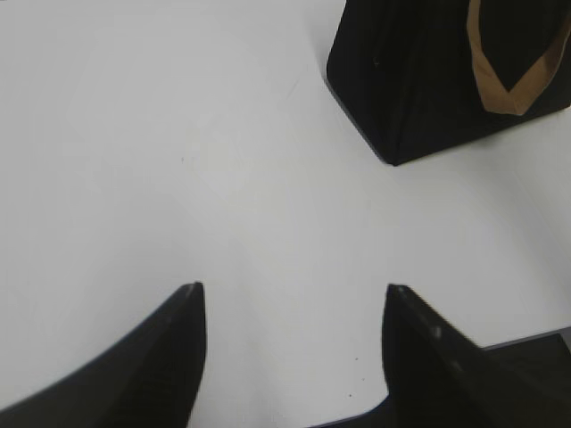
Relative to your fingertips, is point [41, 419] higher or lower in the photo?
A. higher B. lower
B
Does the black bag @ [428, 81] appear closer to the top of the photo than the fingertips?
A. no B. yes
B
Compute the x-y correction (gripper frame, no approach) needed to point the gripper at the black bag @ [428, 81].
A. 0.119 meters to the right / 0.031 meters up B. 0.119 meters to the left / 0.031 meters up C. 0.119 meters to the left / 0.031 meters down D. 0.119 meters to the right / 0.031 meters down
A
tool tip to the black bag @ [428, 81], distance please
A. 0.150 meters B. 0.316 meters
B
